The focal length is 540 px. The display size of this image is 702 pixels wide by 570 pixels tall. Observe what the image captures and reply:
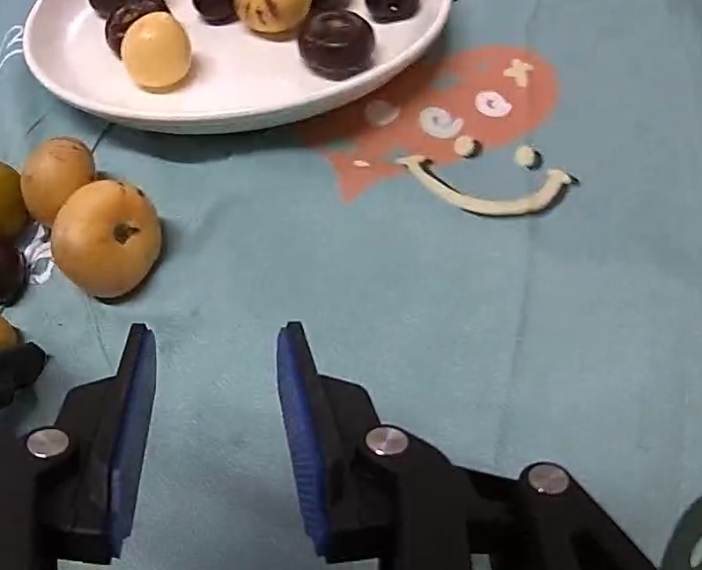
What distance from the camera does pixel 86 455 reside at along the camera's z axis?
0.252 ft

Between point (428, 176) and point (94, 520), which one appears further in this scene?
point (428, 176)

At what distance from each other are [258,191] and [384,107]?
0.08m

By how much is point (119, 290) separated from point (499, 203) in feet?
0.51

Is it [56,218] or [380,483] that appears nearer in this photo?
[380,483]

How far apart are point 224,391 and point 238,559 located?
0.195ft

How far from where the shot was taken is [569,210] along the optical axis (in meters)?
0.22

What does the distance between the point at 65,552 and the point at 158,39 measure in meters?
0.24

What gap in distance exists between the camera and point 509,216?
0.708 feet

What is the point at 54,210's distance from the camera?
0.20m

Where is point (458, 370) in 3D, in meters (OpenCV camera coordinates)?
(0.038, 0.030, 0.187)

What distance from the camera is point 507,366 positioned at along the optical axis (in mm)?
187

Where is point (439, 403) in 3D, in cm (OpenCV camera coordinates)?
(3.1, 4.0, 18.1)

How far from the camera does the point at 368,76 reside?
0.22m

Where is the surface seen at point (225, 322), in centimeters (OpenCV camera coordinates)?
(-4.6, 1.4, 19.5)

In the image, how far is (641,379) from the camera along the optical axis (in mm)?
181

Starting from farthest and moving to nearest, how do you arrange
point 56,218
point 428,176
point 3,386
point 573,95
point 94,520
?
point 573,95 > point 428,176 > point 56,218 > point 3,386 > point 94,520

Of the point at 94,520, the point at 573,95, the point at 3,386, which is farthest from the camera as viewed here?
the point at 573,95

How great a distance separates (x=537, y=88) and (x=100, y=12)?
0.885 ft

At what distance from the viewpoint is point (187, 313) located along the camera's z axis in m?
0.20

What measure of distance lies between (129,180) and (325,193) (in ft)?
0.30

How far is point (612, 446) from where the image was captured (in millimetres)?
170

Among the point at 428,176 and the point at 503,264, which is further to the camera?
the point at 428,176
